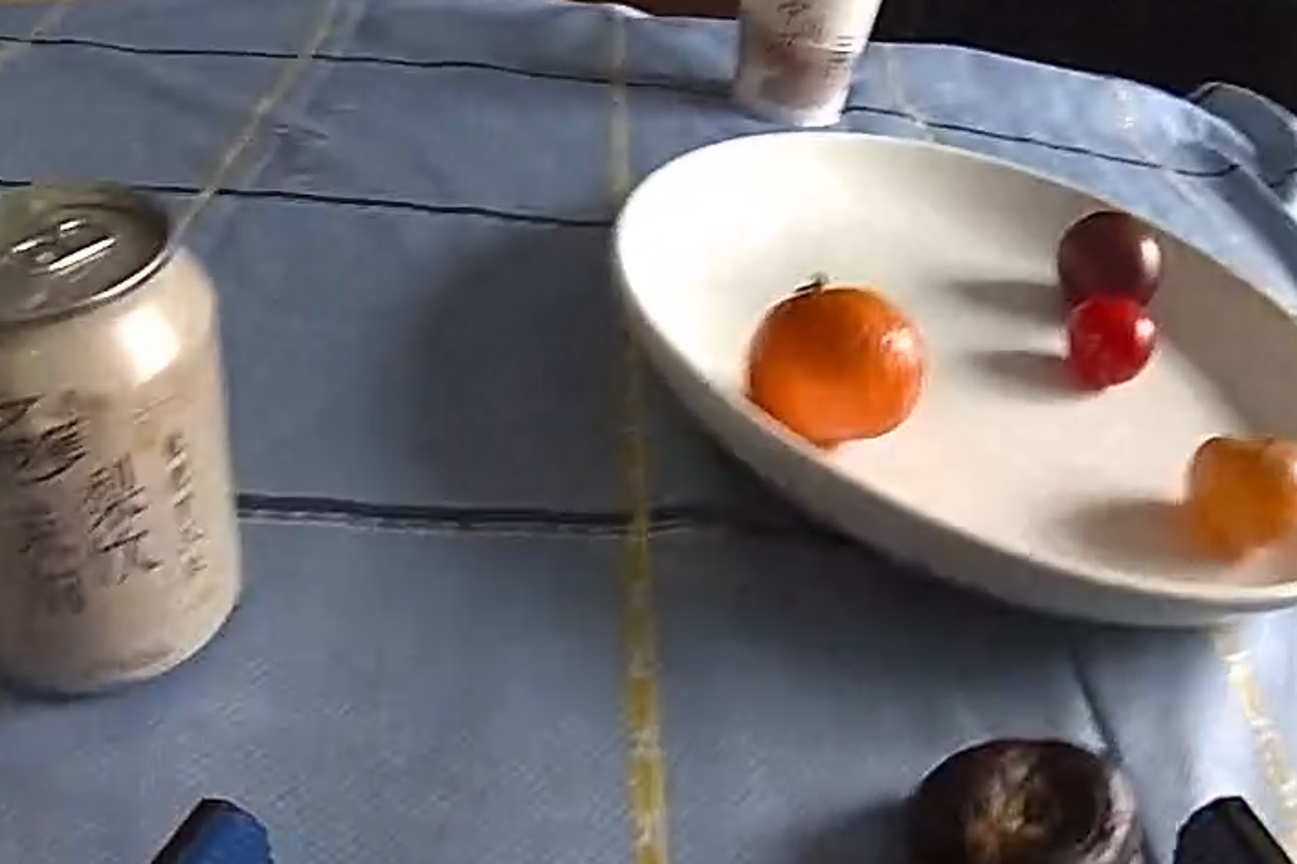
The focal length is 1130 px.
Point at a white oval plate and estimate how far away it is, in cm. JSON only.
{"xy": [1270, 323], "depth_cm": 38.6}
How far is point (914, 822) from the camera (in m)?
0.21
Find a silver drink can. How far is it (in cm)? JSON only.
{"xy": [72, 437], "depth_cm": 16.8}
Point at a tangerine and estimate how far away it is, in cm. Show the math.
Position in the image: (839, 364)
Edges: (749, 355), (925, 380)
Size in the image = sqrt((925 - 749)^2 + (380 - 355)^2) = 178 px
Physical size: about 4.7 cm
Depth = focal length * physical size / size in the image = 1130 * 4.7 / 178 = 29.8 cm
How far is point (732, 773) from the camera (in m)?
0.23
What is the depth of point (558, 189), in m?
0.42
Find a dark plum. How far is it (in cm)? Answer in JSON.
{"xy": [1108, 254], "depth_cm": 38.2}
